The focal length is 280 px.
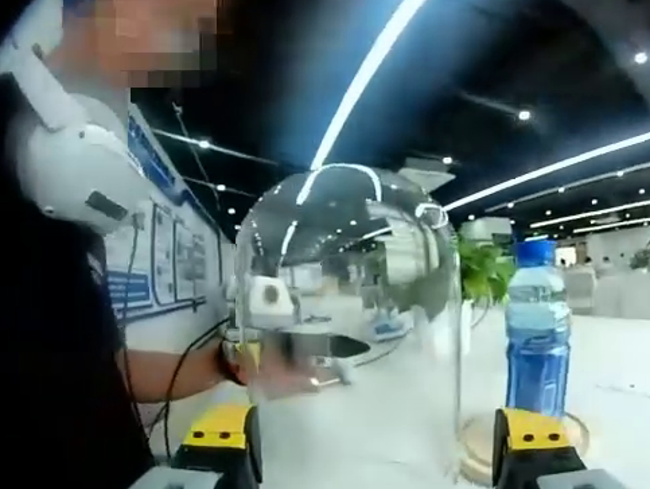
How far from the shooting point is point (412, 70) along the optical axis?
222.8 centimetres

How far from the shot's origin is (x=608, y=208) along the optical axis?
10.580 ft

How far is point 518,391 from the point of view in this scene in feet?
0.63

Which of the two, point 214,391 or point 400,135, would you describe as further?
point 400,135

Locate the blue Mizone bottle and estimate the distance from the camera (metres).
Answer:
(537,332), 0.187 metres

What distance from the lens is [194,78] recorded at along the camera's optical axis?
224.8cm

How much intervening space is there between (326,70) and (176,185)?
8.074 feet

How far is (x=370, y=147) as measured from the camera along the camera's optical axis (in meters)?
3.63

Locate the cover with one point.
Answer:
(345, 314)

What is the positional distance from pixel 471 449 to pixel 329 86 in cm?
289.2

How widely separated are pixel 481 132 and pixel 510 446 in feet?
12.12

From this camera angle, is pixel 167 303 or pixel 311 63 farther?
pixel 167 303

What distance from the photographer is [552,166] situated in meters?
3.09

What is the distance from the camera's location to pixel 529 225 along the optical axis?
14.939 feet

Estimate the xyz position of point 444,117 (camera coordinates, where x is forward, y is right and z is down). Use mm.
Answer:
(2838, 1297, -1495)

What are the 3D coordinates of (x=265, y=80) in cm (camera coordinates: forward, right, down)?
(241.1, -63.6, -159.4)

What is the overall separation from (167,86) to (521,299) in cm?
319.8

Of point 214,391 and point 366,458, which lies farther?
point 214,391

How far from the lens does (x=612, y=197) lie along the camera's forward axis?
306.9cm

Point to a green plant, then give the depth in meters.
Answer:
(482, 272), 0.546 meters
